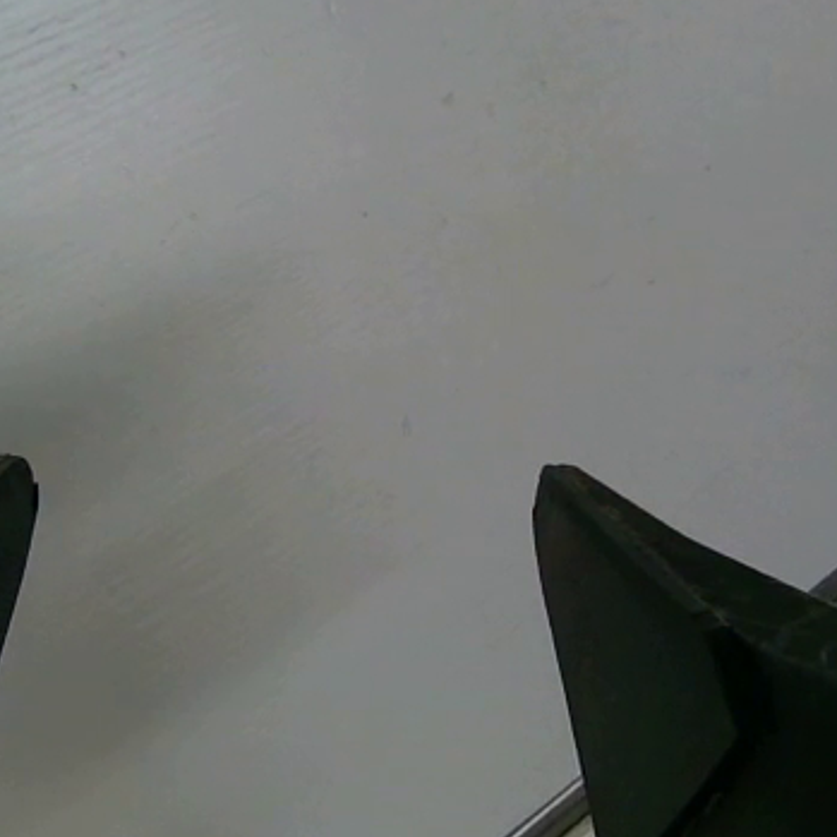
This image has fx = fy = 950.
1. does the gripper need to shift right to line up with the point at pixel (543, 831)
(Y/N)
Y
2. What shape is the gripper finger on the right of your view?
It is wedge-shaped, tapering to a narrow, blunt tip.
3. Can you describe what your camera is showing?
I see a plain grey-white surface with faint shadows and small specks, with my two dark gripper fingers at the sides and a bit of metallic edging near the bottom.
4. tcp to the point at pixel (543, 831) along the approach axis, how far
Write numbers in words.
three centimetres
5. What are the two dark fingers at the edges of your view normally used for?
Gripping and holding objects.
